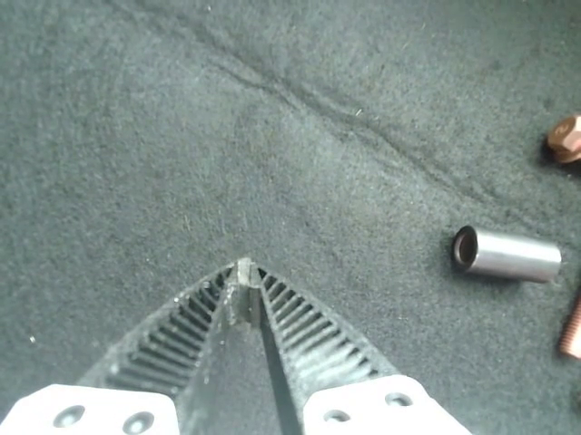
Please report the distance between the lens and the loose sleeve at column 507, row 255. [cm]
14.8cm, roughly.
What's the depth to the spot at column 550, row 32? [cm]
18.4cm or so.
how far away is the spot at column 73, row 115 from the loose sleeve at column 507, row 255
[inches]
It's about 6.5in.
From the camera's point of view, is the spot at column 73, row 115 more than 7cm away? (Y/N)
Y
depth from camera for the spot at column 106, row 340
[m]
About 0.138m from the camera.
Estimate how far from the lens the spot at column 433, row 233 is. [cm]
About 16.1cm.
